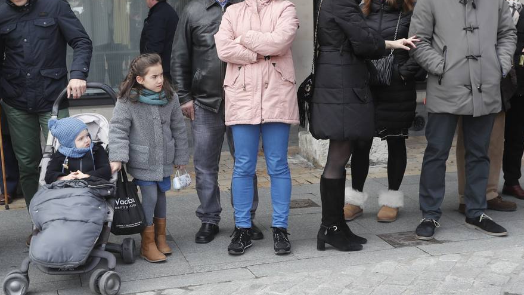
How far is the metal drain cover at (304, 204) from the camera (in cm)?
648.4
